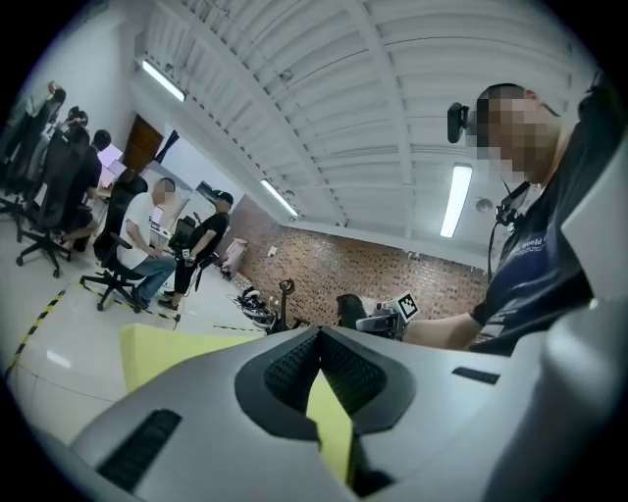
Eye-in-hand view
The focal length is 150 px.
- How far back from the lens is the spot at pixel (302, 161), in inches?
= 85.2
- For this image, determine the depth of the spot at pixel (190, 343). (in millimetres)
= 345
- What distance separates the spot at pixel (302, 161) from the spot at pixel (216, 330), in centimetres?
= 276.2
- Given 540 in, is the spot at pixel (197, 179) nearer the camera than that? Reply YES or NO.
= YES
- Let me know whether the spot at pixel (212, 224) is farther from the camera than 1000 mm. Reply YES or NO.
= YES
